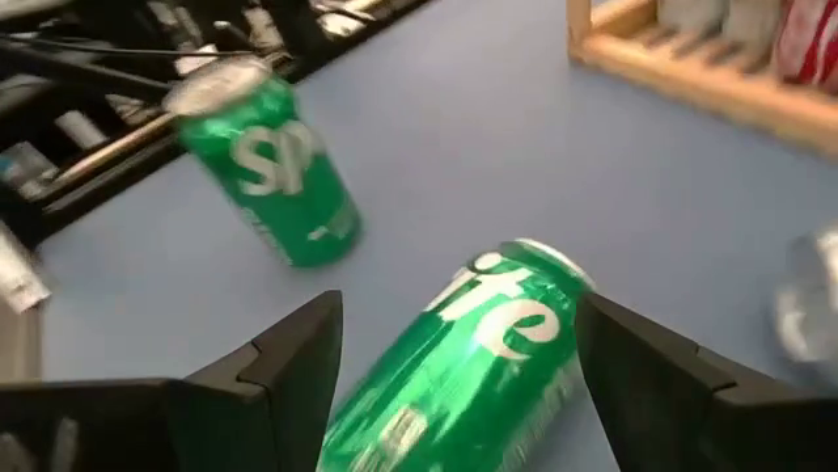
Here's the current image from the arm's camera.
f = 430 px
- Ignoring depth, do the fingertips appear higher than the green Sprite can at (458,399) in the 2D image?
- Yes.
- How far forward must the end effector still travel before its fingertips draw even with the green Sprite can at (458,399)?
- 0.015 metres.
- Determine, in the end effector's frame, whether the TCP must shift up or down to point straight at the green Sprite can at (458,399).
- Down.
